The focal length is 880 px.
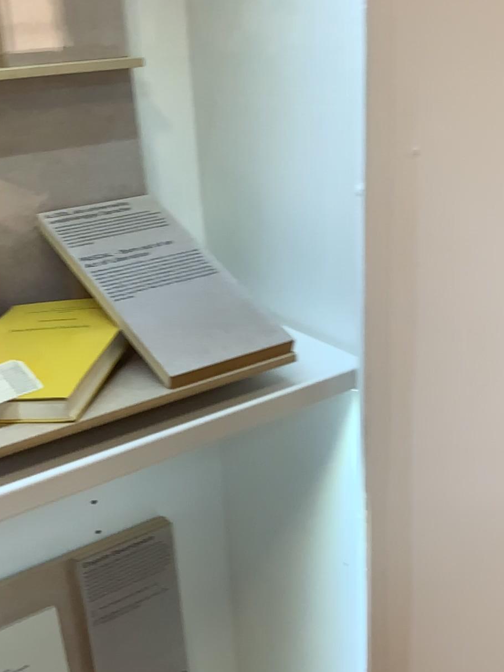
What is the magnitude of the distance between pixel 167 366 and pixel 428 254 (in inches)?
11.9

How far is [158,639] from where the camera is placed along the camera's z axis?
1.35m

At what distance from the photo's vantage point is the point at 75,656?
1265mm

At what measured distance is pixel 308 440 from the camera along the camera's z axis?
113 centimetres

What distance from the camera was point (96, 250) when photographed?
0.98 m

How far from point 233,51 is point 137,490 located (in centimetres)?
60

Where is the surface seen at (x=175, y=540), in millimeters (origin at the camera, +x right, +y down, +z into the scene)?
(-116, 310, 1324)

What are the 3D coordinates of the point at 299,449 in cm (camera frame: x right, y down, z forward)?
(6, 15, 115)

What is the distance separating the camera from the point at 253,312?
3.05 ft

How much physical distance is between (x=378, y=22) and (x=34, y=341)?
0.46 meters

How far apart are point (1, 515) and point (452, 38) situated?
62 centimetres

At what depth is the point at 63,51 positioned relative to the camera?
1.00 m

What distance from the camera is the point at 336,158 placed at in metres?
0.95

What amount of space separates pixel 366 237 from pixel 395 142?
0.10 metres

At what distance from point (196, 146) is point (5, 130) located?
0.87 ft

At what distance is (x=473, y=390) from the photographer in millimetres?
1021

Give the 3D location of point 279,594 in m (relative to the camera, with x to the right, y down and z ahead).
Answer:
(0.04, 0.39, 1.30)

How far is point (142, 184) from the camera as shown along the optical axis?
1.15 meters
